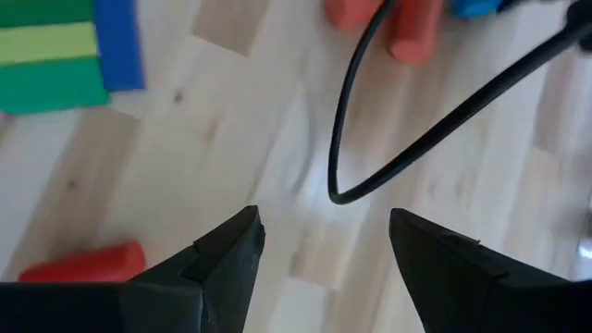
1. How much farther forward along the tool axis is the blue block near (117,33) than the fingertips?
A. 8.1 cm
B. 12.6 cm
B
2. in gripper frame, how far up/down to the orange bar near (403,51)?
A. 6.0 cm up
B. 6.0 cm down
A
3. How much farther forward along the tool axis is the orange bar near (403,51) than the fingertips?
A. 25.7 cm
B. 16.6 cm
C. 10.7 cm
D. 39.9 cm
B
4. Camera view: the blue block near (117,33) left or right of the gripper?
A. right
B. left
B
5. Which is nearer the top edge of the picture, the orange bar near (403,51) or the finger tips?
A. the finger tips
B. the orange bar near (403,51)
B
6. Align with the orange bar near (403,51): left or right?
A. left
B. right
B
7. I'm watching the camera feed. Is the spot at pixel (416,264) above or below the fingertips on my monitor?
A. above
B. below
B
